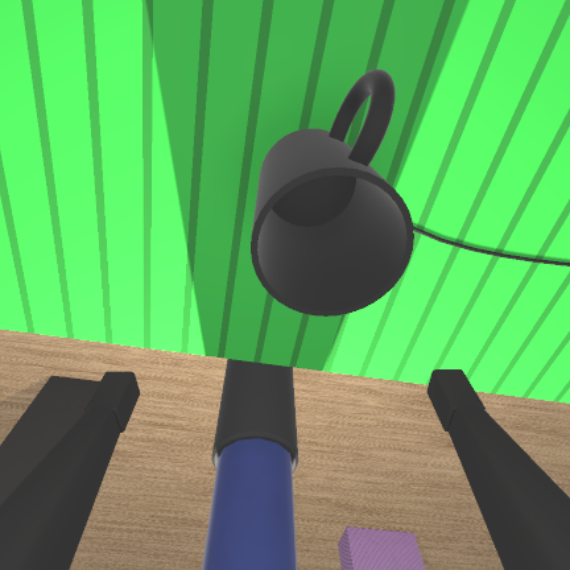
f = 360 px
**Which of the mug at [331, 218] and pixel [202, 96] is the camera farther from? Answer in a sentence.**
For the mug at [331, 218] versus pixel [202, 96], the deeper object is the mug at [331, 218].

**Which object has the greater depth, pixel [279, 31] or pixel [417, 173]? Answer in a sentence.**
Looking at pixel [279, 31] and pixel [417, 173], the one further back is pixel [417, 173].

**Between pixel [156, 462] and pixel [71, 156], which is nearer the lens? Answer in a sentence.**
Out of pixel [71, 156] and pixel [156, 462], closest to the camera is pixel [71, 156].

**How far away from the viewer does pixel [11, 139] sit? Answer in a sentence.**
The camera is separated from pixel [11, 139] by 23.0cm.

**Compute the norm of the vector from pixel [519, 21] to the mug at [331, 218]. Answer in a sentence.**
In the real scene, pixel [519, 21] and the mug at [331, 218] are separated by 15.2cm, point to point.

